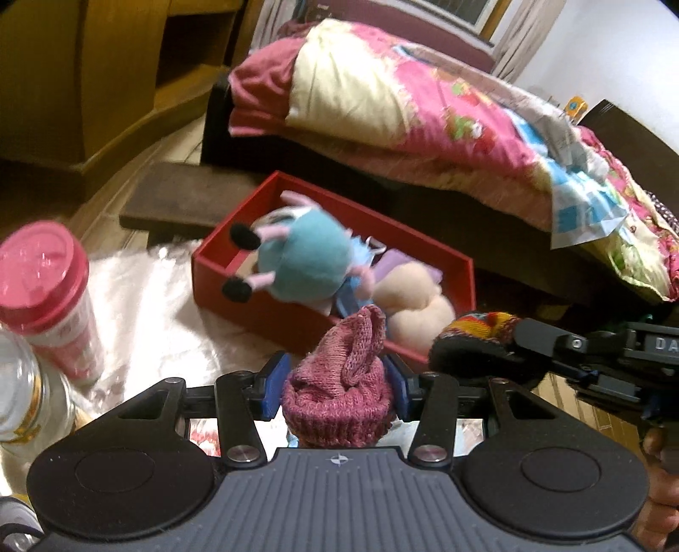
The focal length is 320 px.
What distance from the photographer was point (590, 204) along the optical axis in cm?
54.3

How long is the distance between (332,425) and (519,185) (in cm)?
61.5

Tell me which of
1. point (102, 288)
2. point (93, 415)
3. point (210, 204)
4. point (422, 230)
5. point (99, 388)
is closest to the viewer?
point (93, 415)

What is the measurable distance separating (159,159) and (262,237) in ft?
2.880

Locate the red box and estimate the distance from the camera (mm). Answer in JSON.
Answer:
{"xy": [297, 316], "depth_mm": 277}

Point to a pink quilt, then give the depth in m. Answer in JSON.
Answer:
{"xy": [425, 111], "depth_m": 0.441}

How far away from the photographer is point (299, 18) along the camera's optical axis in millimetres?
1813

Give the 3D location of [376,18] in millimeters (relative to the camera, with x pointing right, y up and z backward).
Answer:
(299, 2138, -1837)

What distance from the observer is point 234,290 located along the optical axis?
7.42 inches

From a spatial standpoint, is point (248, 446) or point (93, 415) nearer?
point (248, 446)

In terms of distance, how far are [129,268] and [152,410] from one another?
0.296 m

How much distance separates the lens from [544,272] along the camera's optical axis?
714mm

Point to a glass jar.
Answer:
(21, 391)

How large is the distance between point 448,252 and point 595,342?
0.290 metres

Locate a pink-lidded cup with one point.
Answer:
[47, 293]

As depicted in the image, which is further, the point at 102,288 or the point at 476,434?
the point at 476,434

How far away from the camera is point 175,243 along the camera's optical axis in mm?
351

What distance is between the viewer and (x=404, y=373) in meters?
0.116

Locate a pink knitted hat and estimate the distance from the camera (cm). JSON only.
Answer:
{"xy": [338, 399], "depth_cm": 11.3}

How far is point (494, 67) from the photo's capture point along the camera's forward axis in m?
2.137

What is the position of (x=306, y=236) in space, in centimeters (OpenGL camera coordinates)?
(-2.3, 3.7, -22.6)

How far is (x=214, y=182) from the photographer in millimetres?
457
